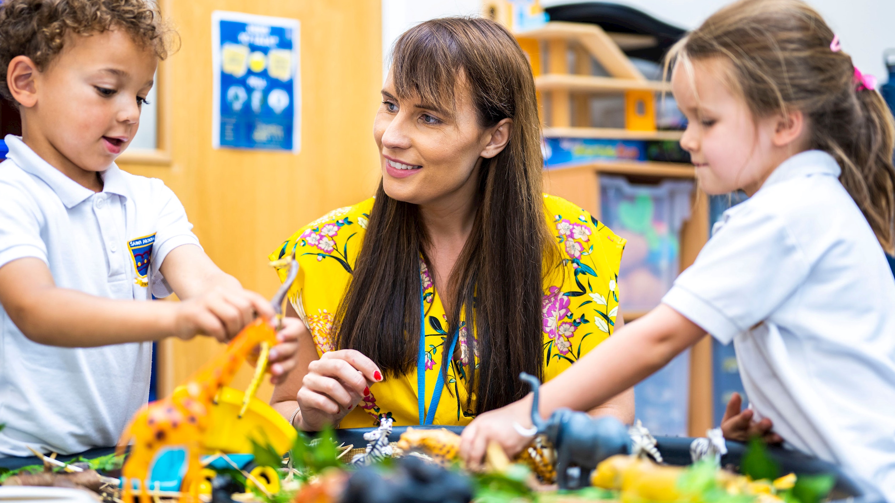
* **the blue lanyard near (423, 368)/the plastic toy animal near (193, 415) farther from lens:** The blue lanyard.
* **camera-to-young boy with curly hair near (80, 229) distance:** 6 feet.
